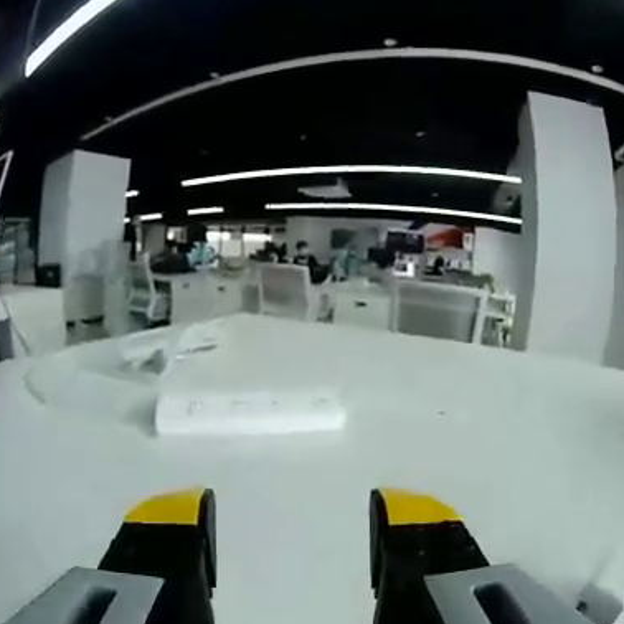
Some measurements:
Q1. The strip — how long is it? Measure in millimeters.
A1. 203

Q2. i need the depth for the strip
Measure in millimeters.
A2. 364

